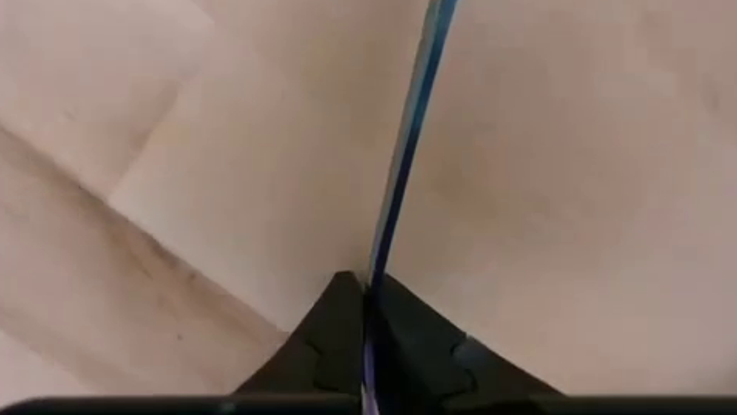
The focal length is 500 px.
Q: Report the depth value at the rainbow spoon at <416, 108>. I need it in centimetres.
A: 9.8 centimetres
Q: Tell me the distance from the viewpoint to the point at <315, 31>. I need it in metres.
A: 0.095 metres
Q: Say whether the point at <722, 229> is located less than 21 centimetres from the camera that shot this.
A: yes
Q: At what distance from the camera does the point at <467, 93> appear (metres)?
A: 0.098 metres
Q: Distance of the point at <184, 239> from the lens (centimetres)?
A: 10.8 centimetres
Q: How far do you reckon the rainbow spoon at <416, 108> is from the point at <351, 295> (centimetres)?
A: 3.8 centimetres
